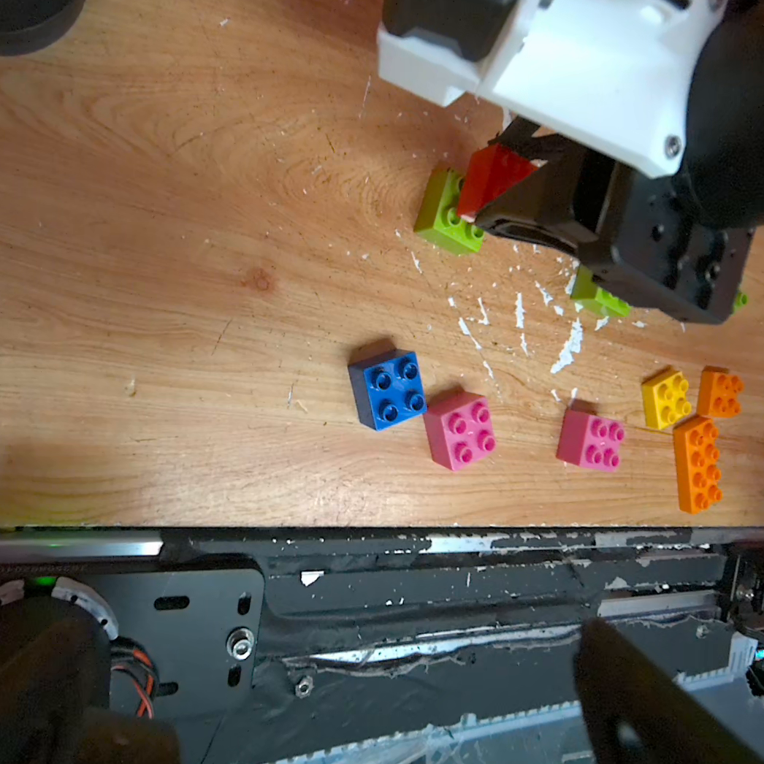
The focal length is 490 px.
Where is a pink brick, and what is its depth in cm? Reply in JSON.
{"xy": [459, 415], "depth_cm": 26.6}
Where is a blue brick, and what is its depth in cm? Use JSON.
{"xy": [386, 379], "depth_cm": 24.9}
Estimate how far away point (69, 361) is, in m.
0.211
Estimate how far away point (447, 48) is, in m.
0.130
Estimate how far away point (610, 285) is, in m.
0.168
